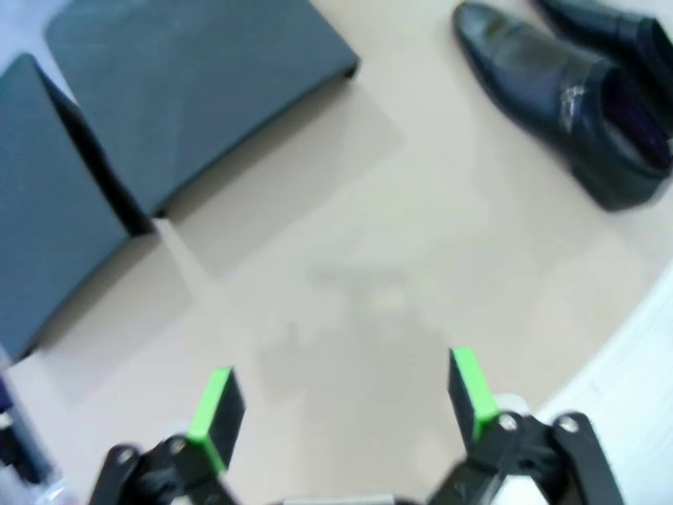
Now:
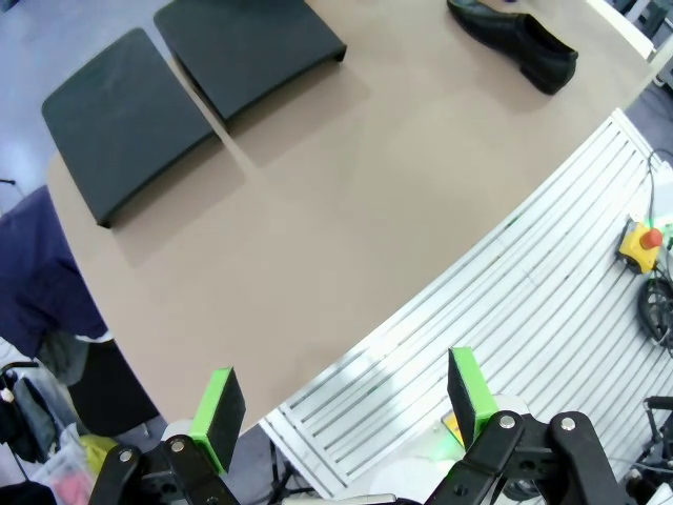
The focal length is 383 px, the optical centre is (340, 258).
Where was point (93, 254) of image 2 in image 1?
[23, 379]
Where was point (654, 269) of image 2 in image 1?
out of view
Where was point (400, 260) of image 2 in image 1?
[437, 437]
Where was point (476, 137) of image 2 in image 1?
[568, 221]
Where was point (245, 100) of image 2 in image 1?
[175, 178]
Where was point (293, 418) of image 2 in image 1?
out of view
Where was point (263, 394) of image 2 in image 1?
out of view
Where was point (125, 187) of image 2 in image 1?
[27, 324]
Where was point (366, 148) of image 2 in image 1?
[392, 249]
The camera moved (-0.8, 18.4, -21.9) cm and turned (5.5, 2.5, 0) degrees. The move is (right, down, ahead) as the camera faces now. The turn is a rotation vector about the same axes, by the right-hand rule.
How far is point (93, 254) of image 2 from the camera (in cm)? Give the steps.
In image 1: (23, 379)
Lens distortion: too large to triangulate
Depth ≈ 51.8 cm
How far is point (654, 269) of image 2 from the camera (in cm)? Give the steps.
In image 1: out of view, so can't triangulate
Depth ≈ 61.1 cm
